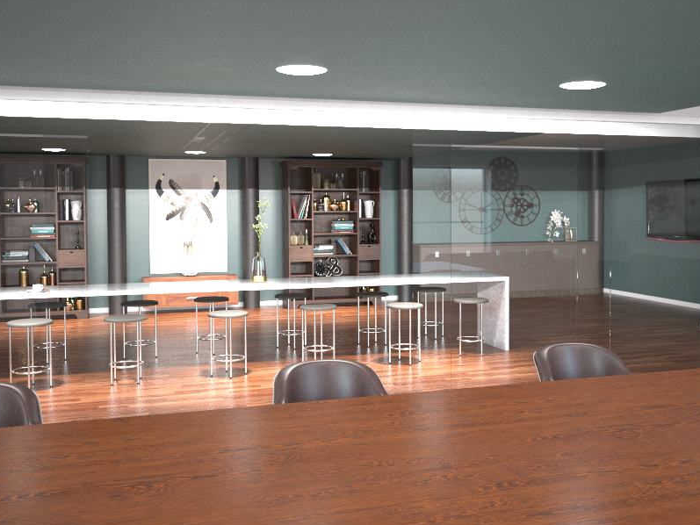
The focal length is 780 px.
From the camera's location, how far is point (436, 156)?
5.21m

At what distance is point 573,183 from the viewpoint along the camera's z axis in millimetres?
5504

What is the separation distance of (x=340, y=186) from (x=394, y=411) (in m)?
8.39

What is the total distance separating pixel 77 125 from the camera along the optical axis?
4584mm

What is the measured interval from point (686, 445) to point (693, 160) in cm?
424

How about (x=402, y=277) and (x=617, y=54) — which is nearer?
(x=617, y=54)

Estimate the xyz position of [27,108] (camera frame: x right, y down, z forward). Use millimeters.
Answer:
(-1824, -875, 4478)

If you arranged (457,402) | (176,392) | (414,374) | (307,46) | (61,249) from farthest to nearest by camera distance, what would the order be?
(176,392)
(414,374)
(61,249)
(307,46)
(457,402)

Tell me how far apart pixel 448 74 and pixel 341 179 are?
6.89 m

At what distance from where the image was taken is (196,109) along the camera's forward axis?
186 inches

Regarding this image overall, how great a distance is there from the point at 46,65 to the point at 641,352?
445cm

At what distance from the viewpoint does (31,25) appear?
9.54 ft

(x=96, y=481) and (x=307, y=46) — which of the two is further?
(x=307, y=46)

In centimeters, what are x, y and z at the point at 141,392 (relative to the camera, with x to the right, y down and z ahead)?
(-152, 95, 584)

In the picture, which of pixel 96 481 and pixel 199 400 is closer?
pixel 96 481

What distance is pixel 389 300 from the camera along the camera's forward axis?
11.3 meters

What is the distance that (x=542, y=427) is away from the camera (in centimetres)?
230

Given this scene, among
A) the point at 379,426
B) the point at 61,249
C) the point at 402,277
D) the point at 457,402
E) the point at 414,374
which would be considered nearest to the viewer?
the point at 379,426

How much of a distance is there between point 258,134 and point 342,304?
419 cm

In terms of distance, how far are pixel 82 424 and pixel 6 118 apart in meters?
2.69

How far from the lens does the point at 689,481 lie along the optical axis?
71.9 inches

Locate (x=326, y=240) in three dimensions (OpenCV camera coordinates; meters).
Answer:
(-0.33, -0.32, 10.99)

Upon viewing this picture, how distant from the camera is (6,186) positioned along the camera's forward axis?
4498 mm
